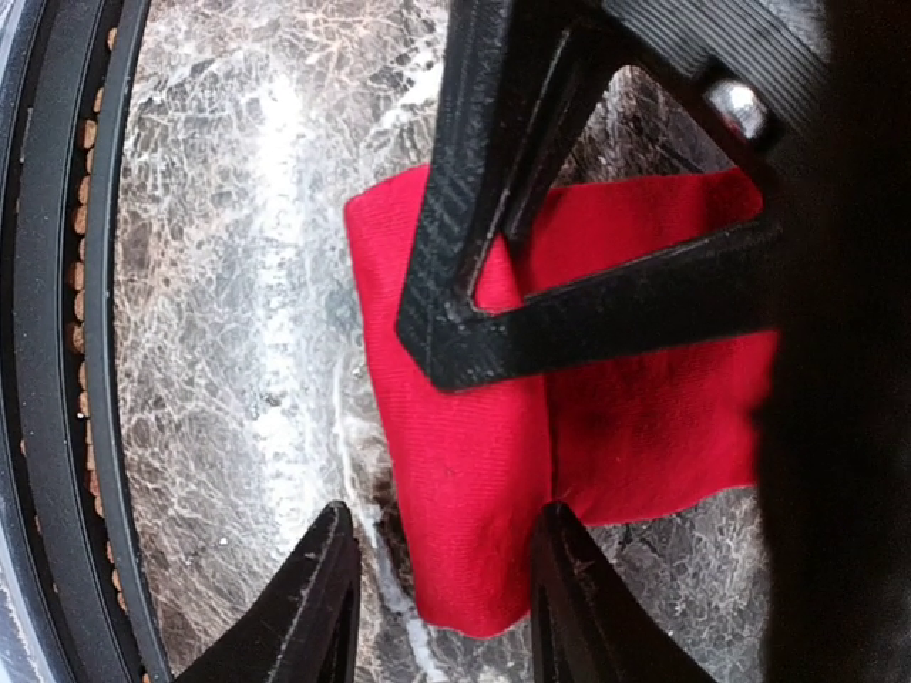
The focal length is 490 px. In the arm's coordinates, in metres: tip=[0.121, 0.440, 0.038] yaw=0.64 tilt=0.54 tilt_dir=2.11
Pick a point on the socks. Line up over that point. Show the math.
Socks: pixel (470, 426)
Where the gripper would land: (447, 516)
Error right in the image ≈ 0.004 m
Error up in the image ≈ 0.017 m
Image right, in the arm's axes = (cos(yaw), sin(yaw)) = (cos(0.64), sin(0.64)) = (0.802, 0.597)
Image up, in the arm's axes = (-sin(yaw), cos(yaw)) = (-0.597, 0.802)
Move = error right · image right + error up · image up = 0.004 · (0.802, 0.597) + 0.017 · (-0.597, 0.802) = (-0.007, 0.016) m
New position = tip + move = (0.121, 0.440) + (-0.007, 0.016) = (0.114, 0.456) m
Length of the move = √((-0.007)² + 0.016²) = 0.017 m
Lined up to begin with (within 0.02 m)? 0.017 < 0.02, so yes
